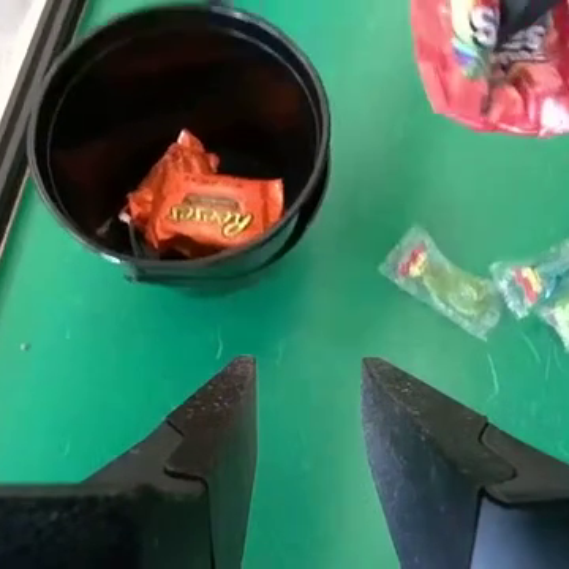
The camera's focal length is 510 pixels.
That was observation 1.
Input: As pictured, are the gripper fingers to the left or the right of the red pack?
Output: left
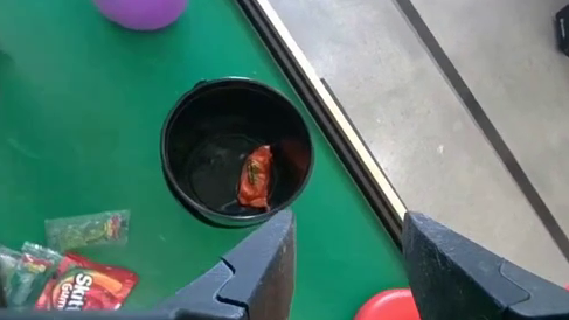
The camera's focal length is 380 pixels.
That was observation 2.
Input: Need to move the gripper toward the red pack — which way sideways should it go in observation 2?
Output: left
